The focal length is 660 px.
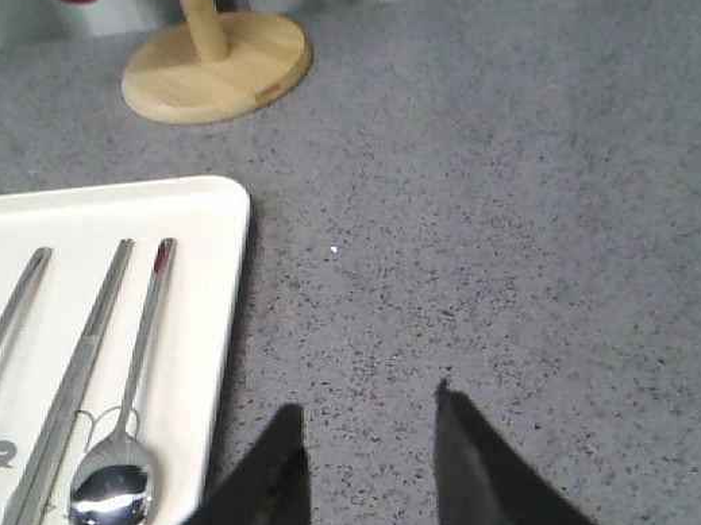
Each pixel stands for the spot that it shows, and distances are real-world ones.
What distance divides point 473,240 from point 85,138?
0.30 meters

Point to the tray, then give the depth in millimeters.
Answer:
(208, 308), 357 millimeters

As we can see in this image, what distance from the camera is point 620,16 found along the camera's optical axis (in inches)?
20.28

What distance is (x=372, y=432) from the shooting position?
0.30 meters

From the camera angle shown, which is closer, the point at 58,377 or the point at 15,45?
the point at 58,377

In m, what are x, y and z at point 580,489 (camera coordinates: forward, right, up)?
(0.265, 0.092, -0.090)

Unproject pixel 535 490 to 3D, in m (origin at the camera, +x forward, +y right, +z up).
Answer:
(0.081, 0.023, -0.028)

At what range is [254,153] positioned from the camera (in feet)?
1.49

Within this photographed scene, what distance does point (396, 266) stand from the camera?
36.4 centimetres

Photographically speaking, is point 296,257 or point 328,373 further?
point 296,257

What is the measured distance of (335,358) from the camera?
32.6 centimetres

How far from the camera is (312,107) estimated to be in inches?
19.12

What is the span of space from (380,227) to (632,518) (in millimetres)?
200

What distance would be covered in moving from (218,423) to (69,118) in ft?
1.04

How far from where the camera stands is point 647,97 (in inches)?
17.34

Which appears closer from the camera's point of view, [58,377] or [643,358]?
[643,358]

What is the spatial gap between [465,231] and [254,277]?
0.12m

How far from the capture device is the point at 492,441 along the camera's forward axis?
94mm
